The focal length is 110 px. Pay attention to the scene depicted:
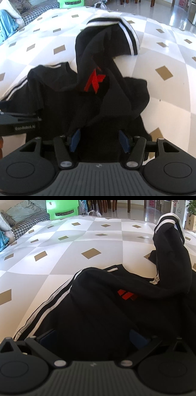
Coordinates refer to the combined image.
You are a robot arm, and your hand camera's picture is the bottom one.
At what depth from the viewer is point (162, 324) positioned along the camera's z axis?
5.42 inches

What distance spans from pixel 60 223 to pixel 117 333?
0.735 meters

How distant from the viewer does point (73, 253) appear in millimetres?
299

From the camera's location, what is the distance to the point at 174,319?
0.458 feet

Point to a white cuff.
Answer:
(166, 220)

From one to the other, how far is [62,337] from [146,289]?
0.459ft

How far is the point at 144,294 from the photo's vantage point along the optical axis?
159 mm

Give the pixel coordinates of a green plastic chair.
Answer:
(62, 208)

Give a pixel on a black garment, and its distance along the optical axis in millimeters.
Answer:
(105,308), 158 millimeters

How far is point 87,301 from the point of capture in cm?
16.5

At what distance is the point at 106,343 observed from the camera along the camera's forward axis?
0.133m

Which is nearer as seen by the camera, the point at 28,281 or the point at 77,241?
the point at 28,281

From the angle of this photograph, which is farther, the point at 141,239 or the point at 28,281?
the point at 141,239

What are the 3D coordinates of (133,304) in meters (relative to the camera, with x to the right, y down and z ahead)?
(0.053, 0.009, 0.162)

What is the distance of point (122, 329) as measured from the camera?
0.141 meters

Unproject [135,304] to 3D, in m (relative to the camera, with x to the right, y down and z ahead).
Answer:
(0.056, 0.009, 0.161)

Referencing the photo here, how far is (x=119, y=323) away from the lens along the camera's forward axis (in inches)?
5.70

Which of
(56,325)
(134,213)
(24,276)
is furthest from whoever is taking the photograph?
(134,213)

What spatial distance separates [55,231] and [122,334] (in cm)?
61.1

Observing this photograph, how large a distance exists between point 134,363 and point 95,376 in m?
0.026

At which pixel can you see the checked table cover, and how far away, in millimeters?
(45, 260), 295 millimeters
